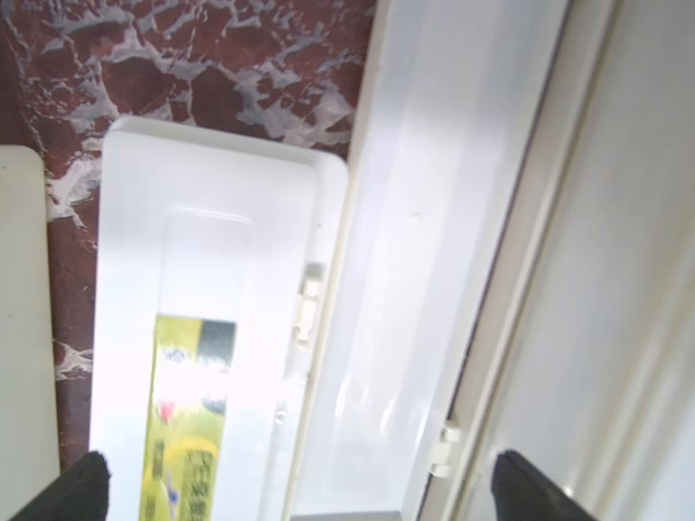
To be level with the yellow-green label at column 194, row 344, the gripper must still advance 6 cm.
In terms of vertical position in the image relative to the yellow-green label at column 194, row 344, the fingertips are further down.
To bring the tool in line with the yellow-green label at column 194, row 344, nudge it left.
